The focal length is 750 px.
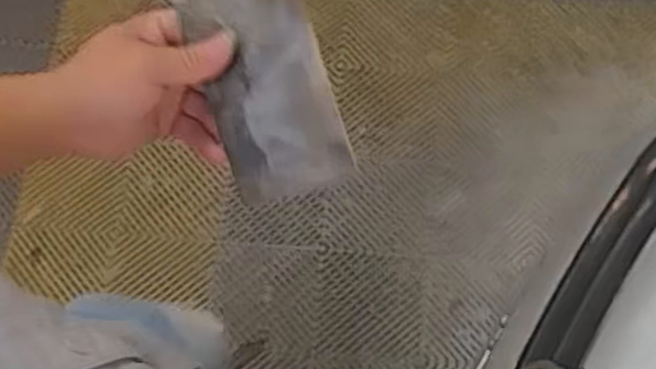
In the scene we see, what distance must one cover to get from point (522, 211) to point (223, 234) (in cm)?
59.9

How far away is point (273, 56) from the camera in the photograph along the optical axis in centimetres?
45.1

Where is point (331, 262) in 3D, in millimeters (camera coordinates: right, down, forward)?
(8, 154, 1473)

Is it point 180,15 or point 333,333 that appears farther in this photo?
point 333,333

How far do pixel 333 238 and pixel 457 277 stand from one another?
10.09 inches

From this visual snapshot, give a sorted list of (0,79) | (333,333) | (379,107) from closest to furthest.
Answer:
(0,79) → (333,333) → (379,107)

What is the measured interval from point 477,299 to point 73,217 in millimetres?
804

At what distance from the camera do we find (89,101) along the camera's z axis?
44.7cm

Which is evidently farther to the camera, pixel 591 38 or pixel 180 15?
pixel 591 38

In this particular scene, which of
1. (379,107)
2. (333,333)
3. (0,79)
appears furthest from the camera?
(379,107)

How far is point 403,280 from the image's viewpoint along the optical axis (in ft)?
4.776

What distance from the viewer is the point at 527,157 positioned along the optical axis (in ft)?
5.126

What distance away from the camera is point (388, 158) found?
1.548m

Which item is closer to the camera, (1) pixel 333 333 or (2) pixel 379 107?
(1) pixel 333 333

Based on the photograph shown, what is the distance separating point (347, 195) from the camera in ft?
4.980

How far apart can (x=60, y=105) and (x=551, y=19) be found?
140.5 cm

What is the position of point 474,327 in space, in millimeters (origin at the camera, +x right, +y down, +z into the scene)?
(280, 273, 1403)

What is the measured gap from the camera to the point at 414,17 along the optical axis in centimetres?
168.1

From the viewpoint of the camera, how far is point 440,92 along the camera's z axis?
1.616m

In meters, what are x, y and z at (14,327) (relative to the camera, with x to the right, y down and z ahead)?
(-0.146, 0.068, 0.360)

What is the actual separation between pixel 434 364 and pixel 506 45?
0.722m

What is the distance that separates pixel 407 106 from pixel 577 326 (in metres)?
0.896

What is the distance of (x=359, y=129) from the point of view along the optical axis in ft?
5.118
